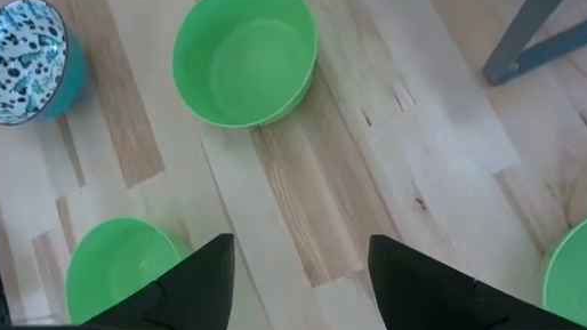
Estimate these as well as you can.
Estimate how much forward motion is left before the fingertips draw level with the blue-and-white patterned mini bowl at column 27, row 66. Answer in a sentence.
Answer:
In the pointing direction, the distance still to close between the jaws and the blue-and-white patterned mini bowl at column 27, row 66 is 31.1 centimeters.
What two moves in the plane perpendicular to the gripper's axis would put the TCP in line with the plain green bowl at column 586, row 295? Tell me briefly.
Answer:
Move the gripper 19.6 centimeters right and 9.3 centimeters down.
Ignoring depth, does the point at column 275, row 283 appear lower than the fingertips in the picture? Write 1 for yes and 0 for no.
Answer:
1.
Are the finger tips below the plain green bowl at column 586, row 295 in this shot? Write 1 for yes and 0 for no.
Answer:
0.
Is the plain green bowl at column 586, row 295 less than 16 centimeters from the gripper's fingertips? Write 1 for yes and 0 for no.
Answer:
0
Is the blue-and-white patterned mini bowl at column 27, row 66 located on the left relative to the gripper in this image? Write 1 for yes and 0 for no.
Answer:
1
